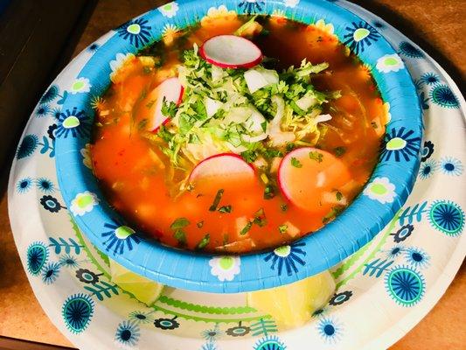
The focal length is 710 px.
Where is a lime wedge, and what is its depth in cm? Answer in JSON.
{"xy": [294, 299], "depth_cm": 32.9}
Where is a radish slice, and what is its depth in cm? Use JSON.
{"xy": [311, 178], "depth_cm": 34.0}
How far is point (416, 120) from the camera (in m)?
0.340
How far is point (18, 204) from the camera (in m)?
0.372
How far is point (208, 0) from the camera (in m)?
0.416
